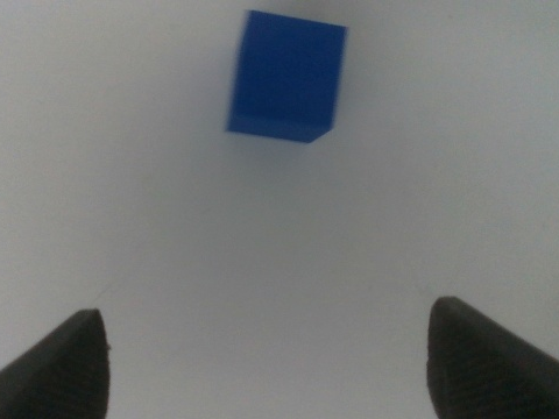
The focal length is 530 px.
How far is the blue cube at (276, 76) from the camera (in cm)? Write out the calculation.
True span ≈ 4.9 cm
Edge pixels: (235, 70), (338, 86)
Span in the image = √((338 − 235)² + (86 − 70)²) = 104 px
Distance from the camera = focal length × true span / span in the image = 530 × 4.9 / 104 = 25.0 cm
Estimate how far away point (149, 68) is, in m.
0.29
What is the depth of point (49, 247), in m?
0.28
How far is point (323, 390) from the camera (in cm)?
29.4
